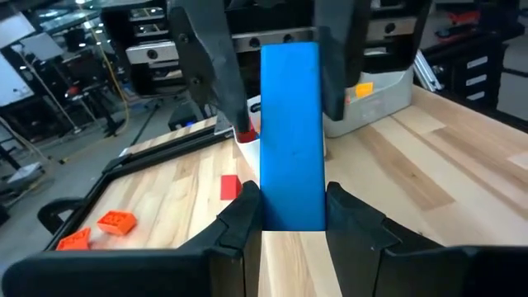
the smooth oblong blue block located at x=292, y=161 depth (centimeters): 10
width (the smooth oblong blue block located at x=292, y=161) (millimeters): 24
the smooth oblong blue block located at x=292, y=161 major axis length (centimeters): 8
